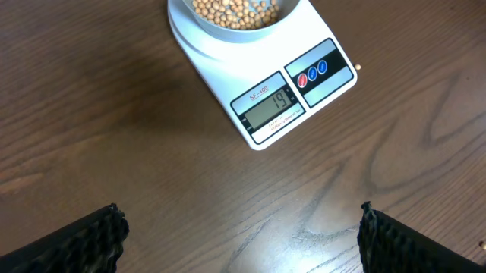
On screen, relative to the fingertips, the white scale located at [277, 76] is higher.
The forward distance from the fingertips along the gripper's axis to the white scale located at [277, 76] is 7.9in.
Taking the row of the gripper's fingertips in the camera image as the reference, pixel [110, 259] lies below it.
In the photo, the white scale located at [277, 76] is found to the right of the gripper.
